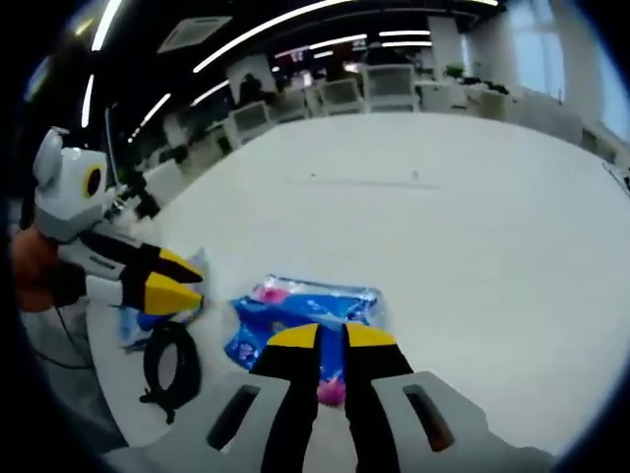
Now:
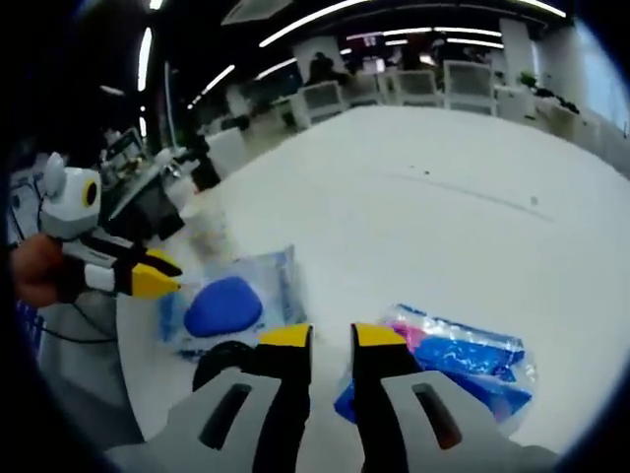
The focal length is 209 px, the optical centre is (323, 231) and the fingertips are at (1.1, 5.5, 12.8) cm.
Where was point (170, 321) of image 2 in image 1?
[127, 323]
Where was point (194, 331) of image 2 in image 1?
[143, 326]
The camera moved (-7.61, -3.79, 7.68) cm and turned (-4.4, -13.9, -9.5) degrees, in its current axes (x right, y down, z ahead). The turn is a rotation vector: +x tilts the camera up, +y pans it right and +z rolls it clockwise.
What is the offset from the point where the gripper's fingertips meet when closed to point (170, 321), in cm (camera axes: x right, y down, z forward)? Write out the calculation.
Match in image 1: (127, 323)
Lens distortion: large, but it has little effect on this depth
Without the rotation = (127, 323) rotated by (4.4, 13.9, 9.5) degrees = (200, 268)
Parallax in y = 268 - 321 = -53 px
Pixels from centre = 268 - 231 = 37 px
Depth = (focal length * move down - pixels from centre * move ahead) / parallax = (209 * (-3.79) - 37 * 7.68) / (-53) = (-792.11 - 284.16) / (-53) = -1076.27 / (-53) = 20.3 cm
Right of the camera ~ -20.3 cm
Down from the camera ~ 11.9 cm
Offset = (right, down, depth) - fingertips = (-20.3, 11.9, 20.3) - (1.1, 5.5, 12.8) = (-21.4, 6.4, 7.5) cm
Would closing now pinch that exact spot? no
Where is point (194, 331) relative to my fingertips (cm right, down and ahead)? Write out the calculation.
Match in image 1: (143, 326)
Lens distortion: large, but it has little effect on this depth
Without the rotation = (143, 326) rotated by (4.4, 13.9, 9.5) degrees = (211, 273)
Parallax in y = 273 - 331 = -58 px
Pixels from centre = 273 - 231 = 42 px
Depth = (focal length * move down - pixels from centre * move ahead) / parallax = (209 * (-3.79) - 42 * 7.68) / (-58) = (-792.11 - 322.56) / (-58) = -1114.67 / (-58) = 19.2 cm
Right of the camera ~ -15.3 cm
Down from the camera ~ 11.8 cm
Offset = (right, down, depth) - fingertips = (-15.3, 11.8, 19.2) - (1.1, 5.5, 12.8) = (-16.4, 6.3, 6.4) cm
Would closing now pinch that exact spot? no
